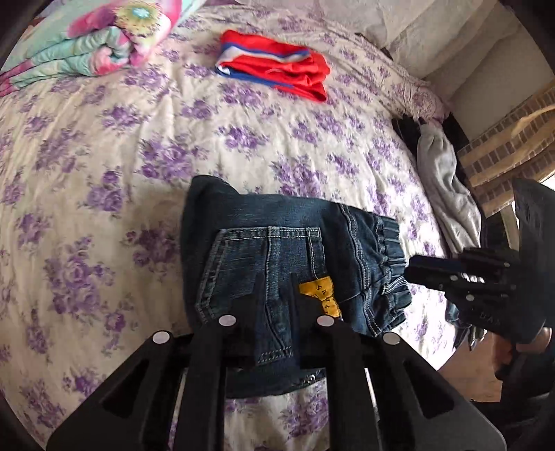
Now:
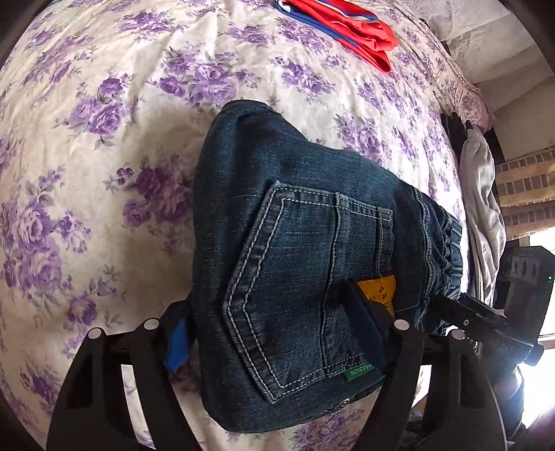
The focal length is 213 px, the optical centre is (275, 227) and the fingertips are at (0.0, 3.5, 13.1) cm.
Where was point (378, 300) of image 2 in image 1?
[318, 296]
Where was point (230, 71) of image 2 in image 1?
[187, 150]
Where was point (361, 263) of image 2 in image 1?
[297, 271]
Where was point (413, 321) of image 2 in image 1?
[355, 309]
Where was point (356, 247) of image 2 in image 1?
[288, 261]
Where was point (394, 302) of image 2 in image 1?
[335, 296]
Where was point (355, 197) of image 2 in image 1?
[285, 225]
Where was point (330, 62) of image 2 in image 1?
[266, 115]
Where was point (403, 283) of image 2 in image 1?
[340, 281]
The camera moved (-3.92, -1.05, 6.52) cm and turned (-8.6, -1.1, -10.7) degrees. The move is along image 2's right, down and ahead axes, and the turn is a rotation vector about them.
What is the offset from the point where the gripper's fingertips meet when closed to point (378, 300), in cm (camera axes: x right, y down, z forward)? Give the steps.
Match in image 1: (318, 296)
Lens distortion: too large to triangulate
Estimated depth ≈ 12.1 cm
Right of the camera ≈ 6.6 cm
Down from the camera ≈ 4.7 cm
Offset = (right, down, depth) − fingertips = (6.6, 4.7, 12.1) − (0.0, 3.5, 13.1) = (6.6, 1.2, -1.0) cm
Between the fingers? no
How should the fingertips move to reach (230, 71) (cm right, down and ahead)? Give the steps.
Match in image 1: (187, 150)
Lens distortion: too large to triangulate
Estimated depth ≈ 13.2 cm
Right of the camera ≈ -3.5 cm
Down from the camera ≈ -12.2 cm
Offset = (right, down, depth) − fingertips = (-3.5, -12.2, 13.2) − (0.0, 3.5, 13.1) = (-3.5, -15.7, 0.1) cm
Between the fingers? no
